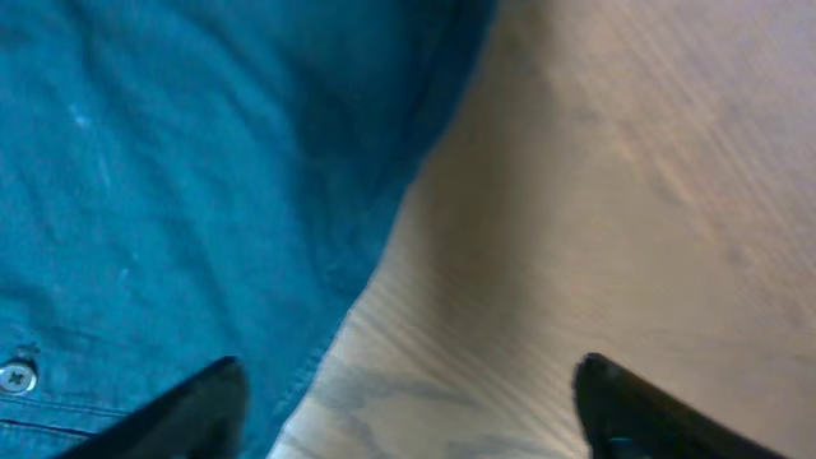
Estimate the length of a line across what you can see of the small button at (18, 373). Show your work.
Actual span ≈ 1.6 cm
Opposite edges: (18, 361), (18, 394)
Span in pixels = 394 - 361 = 33 px
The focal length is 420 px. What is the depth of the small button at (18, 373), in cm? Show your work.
Distance from the camera = focal length * actual span / span in pixels = 420 * 1.6 / 33 = 20.4 cm
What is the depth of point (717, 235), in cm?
29.1
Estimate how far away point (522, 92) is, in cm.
23.8
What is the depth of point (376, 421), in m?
0.25
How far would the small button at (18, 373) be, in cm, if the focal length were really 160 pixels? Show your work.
Distance from the camera = focal length * actual span / span in pixels = 160 * 1.6 / 33 = 7.8 cm
